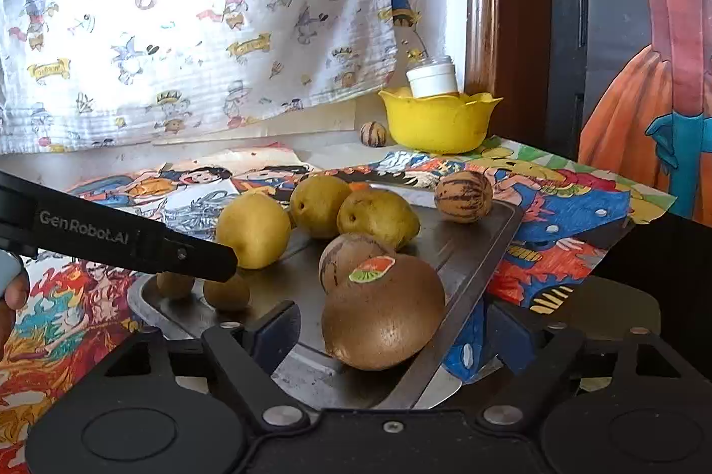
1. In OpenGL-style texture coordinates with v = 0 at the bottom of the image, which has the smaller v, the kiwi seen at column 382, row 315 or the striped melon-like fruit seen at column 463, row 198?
the kiwi
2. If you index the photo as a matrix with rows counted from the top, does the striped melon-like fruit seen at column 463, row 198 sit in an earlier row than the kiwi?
yes
